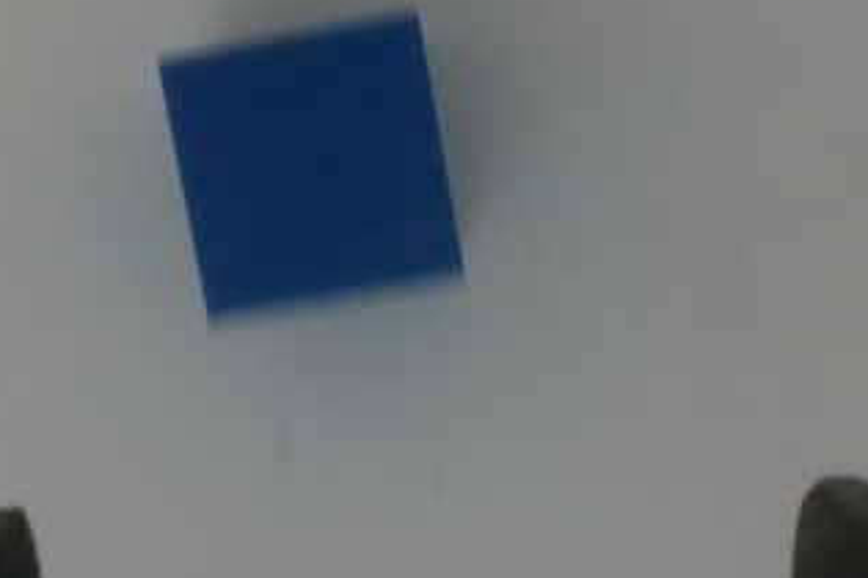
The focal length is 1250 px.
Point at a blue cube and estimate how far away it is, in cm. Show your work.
Pixel: (301, 108)
Opposite edges: (185, 189), (440, 141)
Size in the image = sqrt((440 - 185)**2 + (189 - 141)**2) = 259 px
True size ~ 4.9 cm
Depth = focal length * true size / size in the image = 1250 * 4.9 / 259 = 23.6 cm
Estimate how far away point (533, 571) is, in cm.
29.0
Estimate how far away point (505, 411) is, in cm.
28.8
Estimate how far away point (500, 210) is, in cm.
28.6
